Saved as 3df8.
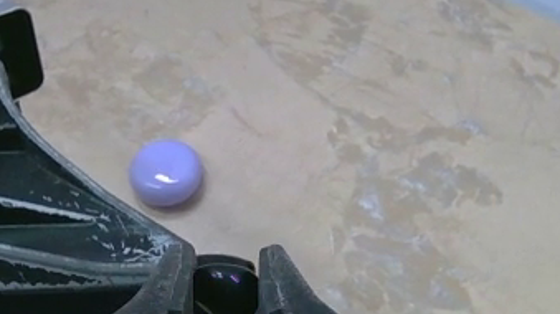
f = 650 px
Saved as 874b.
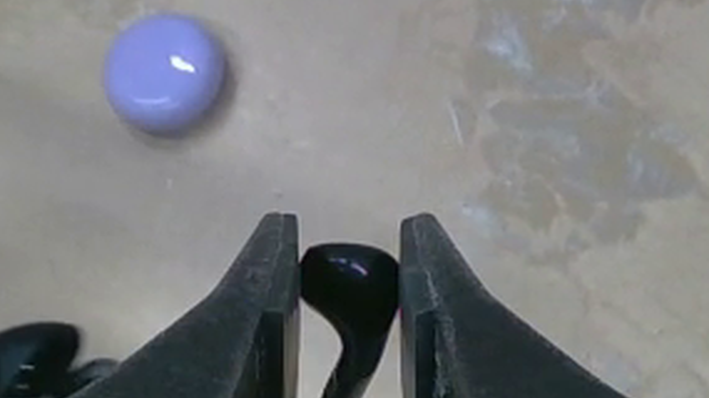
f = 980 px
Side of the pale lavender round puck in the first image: left.
